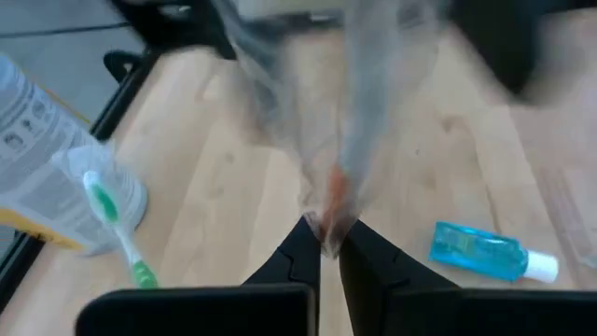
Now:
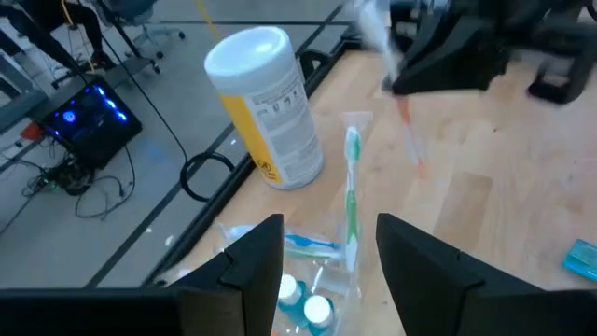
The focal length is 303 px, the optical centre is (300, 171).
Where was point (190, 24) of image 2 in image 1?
out of view
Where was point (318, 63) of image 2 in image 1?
[130, 65]
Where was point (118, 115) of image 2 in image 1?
out of view
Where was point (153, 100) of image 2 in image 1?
out of view
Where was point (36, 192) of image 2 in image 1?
out of view
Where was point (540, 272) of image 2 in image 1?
hidden
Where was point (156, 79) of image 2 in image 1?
out of view
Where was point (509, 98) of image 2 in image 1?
[347, 71]
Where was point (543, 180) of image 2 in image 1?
[395, 159]
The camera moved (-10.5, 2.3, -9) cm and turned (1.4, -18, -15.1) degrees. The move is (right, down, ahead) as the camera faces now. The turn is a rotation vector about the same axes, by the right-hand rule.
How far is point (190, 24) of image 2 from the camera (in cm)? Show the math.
Match in image 1: out of view, so can't triangulate
Depth by eye ≈ 358.6 cm
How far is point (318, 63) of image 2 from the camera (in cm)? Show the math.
Match in image 1: (130, 65)
Lens distortion: small
With the camera's turn undone = (130, 65) rotated by (-1.4, 18, 15.1) degrees = (267, 59)
Parallax in x = 267 - 318 = -51 px
Pixels from centre = 267 - 300 = -33 px
Depth = (focal length × move right - pixels from centre × move ahead) / parallax = (303 × (-10.5) - (-33) × (-9)) / (-51) = (-3181.5 - 297) / (-51) = -3478.5 / (-51) = 68.2 cm
